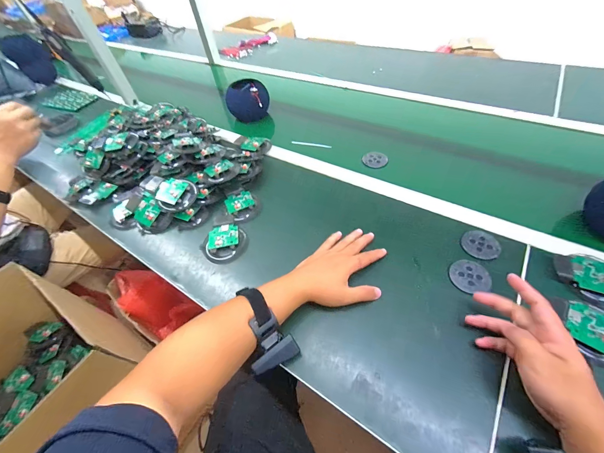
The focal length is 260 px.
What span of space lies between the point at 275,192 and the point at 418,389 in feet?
1.529

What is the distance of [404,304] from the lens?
1.421 feet

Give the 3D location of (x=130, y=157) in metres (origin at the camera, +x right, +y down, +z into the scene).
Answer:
(-0.452, -0.183, 0.686)

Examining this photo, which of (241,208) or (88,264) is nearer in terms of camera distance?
(241,208)

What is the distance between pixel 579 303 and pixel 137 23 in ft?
7.528

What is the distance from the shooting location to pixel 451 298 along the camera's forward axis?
1.405 ft

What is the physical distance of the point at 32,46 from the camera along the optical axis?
3.742ft

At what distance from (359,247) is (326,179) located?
0.750 ft

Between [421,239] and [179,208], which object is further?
[179,208]

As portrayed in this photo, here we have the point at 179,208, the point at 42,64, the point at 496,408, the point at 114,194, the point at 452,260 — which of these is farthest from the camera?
the point at 42,64

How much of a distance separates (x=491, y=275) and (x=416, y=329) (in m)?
0.166

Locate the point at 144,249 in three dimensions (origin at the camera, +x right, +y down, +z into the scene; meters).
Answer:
(-0.338, 0.050, 0.558)

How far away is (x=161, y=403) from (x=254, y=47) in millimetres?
1468

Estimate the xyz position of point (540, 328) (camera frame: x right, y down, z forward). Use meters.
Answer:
(0.296, 0.126, 0.323)

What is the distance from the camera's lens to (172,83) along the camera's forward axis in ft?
6.941

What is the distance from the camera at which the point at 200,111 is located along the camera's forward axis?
7.581 feet

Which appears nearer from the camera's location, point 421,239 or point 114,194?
point 421,239

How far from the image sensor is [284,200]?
61.9cm

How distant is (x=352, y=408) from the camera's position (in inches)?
13.63

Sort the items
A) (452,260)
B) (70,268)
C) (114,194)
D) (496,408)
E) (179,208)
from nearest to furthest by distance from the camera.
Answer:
(496,408), (452,260), (179,208), (114,194), (70,268)

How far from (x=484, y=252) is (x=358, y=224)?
0.766 feet

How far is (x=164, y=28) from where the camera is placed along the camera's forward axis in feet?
5.197

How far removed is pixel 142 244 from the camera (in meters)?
0.570
